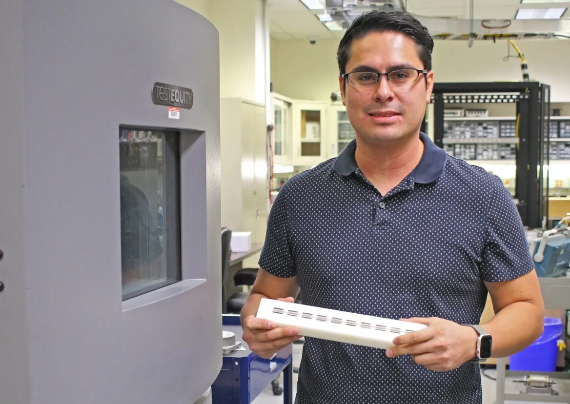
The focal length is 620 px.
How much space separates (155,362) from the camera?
90 centimetres

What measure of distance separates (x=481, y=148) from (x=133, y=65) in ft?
18.0

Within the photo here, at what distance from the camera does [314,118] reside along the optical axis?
7.63 m

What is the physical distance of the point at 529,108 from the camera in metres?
4.80

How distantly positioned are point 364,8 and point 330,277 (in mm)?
4066

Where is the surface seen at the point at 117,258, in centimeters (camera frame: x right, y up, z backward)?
(-22, -8, -82)

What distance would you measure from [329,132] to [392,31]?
6.54 meters

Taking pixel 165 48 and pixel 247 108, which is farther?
pixel 247 108

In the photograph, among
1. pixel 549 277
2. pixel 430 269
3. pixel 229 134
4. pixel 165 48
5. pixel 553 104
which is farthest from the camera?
pixel 553 104

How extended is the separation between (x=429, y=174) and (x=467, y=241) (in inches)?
6.0

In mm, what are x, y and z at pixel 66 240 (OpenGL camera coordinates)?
(-266, -47, -754)

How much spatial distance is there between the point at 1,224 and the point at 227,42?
521 centimetres

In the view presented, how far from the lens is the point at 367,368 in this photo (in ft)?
3.92

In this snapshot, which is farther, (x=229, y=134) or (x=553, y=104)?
(x=553, y=104)

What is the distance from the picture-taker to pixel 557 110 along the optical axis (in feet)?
24.8

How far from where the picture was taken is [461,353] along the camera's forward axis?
1.04 meters

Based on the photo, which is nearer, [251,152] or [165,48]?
[165,48]

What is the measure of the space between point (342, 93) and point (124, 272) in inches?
24.9

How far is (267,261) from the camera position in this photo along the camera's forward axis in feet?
4.48

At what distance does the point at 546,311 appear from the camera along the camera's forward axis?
13.5ft

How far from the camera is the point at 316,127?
7.64 meters

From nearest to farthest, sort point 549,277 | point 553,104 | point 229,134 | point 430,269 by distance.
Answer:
1. point 430,269
2. point 549,277
3. point 229,134
4. point 553,104

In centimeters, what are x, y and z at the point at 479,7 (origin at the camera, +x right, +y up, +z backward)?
(199, 199, -633)
